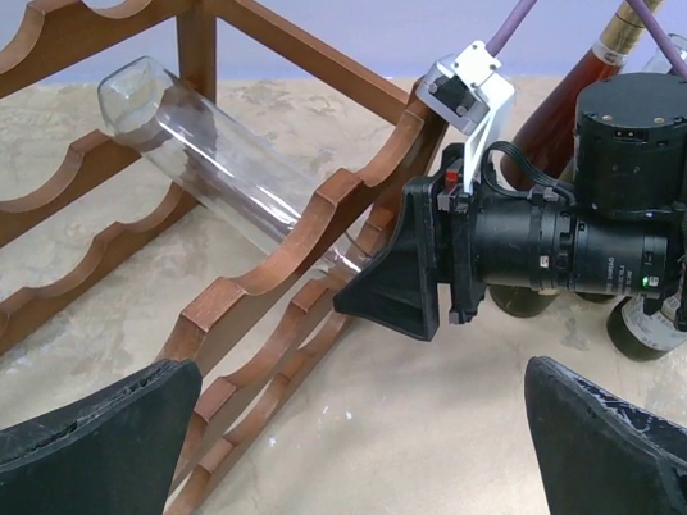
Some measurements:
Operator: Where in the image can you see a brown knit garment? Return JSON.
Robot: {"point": null}
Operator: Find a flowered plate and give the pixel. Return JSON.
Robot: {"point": null}
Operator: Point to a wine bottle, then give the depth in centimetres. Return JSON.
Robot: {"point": [221, 176], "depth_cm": 40}
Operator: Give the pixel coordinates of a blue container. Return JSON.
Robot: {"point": null}
